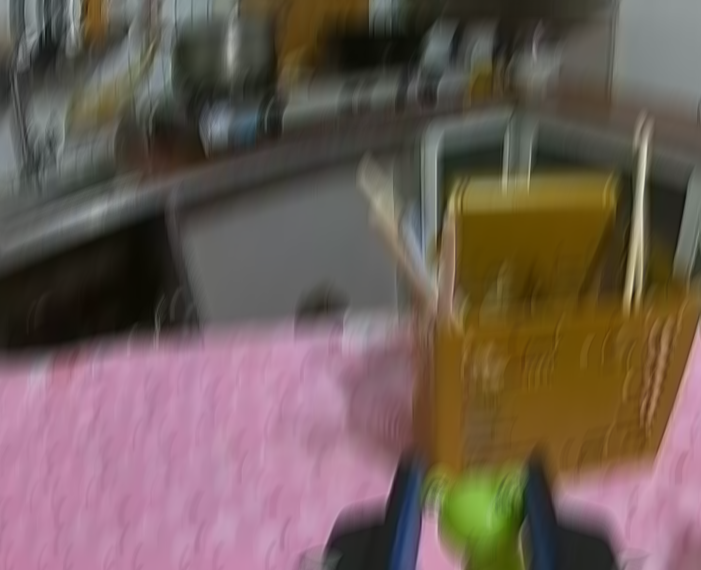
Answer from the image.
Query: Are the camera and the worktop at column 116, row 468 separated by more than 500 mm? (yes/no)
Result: no
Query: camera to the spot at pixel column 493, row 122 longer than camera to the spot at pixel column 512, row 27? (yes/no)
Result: no
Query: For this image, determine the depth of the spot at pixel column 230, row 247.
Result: 1123 mm
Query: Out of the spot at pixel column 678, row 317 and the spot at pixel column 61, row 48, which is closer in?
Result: the spot at pixel column 678, row 317
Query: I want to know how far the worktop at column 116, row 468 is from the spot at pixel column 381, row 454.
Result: 192 mm
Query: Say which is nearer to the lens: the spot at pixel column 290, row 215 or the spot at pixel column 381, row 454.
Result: the spot at pixel column 381, row 454
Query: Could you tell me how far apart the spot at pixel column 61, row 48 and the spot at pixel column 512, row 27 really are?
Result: 1473 mm
